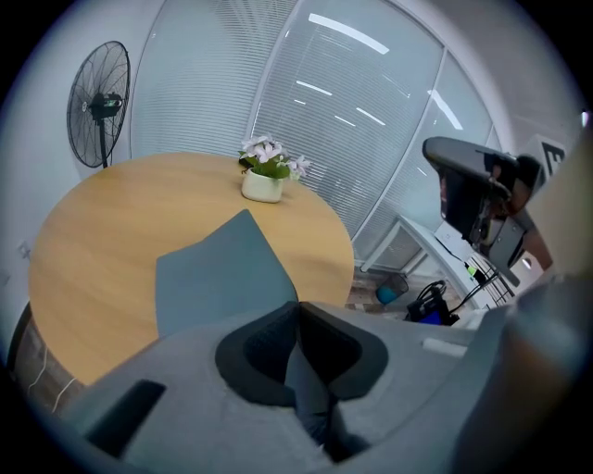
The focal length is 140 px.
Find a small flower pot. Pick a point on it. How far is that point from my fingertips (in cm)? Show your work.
Where the fingertips would meet: at (305, 298), depth ≈ 11.0 cm
Small flower pot: at (260, 188), depth ≈ 38.4 cm
Ahead = object depth − fingertip depth = 38.4 − 11.0 = 27.4 cm
Right of the fingertips ≈ -10.8 cm
Down from the fingertips ≈ -18.4 cm
Distance = √(ahead² + right² + down²) = √(27.4² + (-10.8)² + (-18.4)²) = 34.7 cm
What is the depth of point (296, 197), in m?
0.536
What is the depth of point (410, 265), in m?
1.584
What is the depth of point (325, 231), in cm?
39.9
